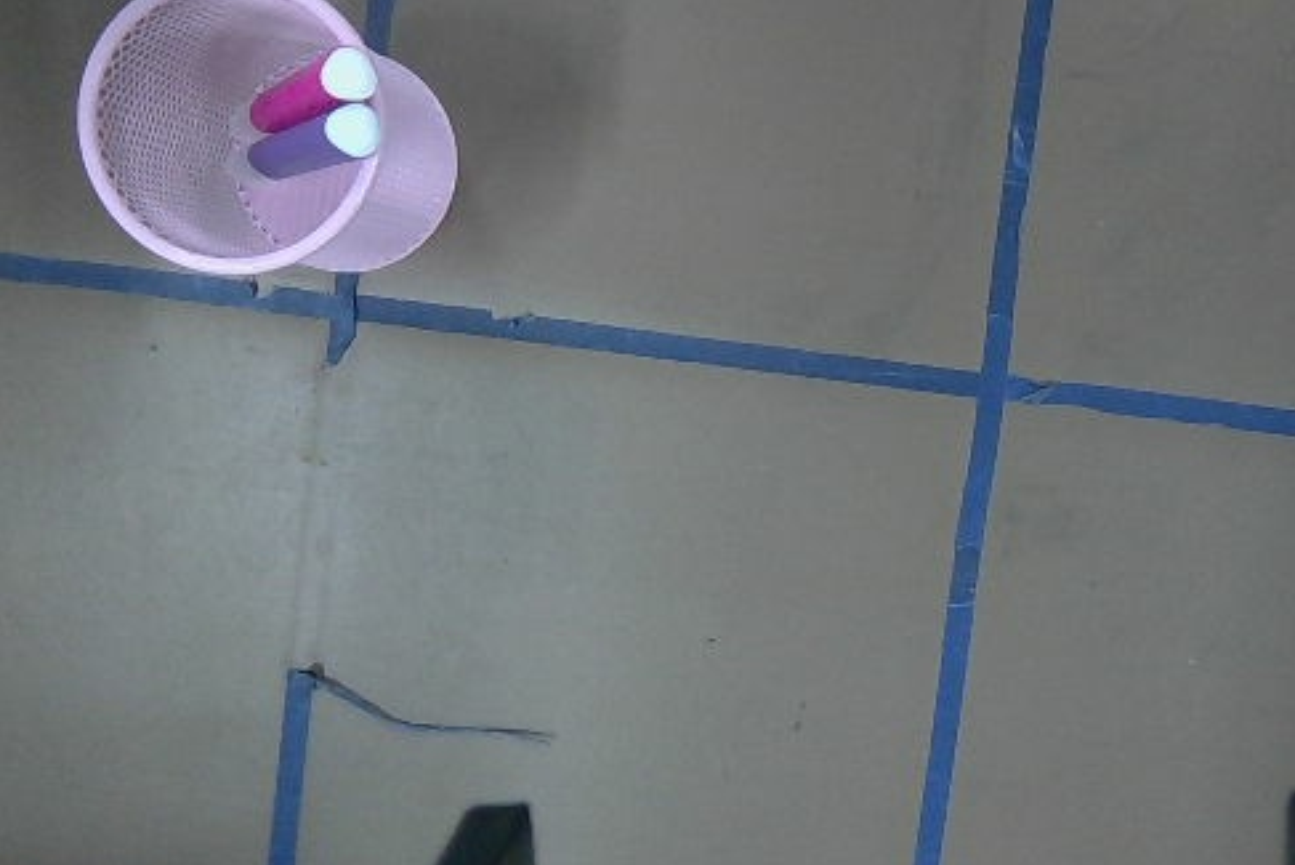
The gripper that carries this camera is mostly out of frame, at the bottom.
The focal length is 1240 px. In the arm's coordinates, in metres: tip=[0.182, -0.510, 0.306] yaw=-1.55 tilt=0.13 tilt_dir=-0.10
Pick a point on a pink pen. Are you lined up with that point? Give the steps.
Pink pen: pixel (341, 75)
Where the gripper would land: (834, 545)
Error right in the picture ≈ -0.143 m
Error up in the picture ≈ 0.152 m
Picture right, in the arm's axes = (cos(yaw), sin(yaw)) = (cos(-1.55), sin(-1.55)) = (0.021, -1.000)
Picture up, in the arm's axes = (-sin(yaw), cos(yaw)) = (1.000, 0.021)
Move = error right · picture right + error up · picture up = -0.143 · (0.021, -1.000) + 0.152 · (1.000, 0.021) = (0.149, 0.146) m
Target = tip + move = (0.182, -0.510) + (0.149, 0.146) = (0.331, -0.364) m
Length of the move = √(0.149² + 0.146²) = 0.209 m
Lined up (within 0.02 m)? 0.209 ≥ 0.02, so no
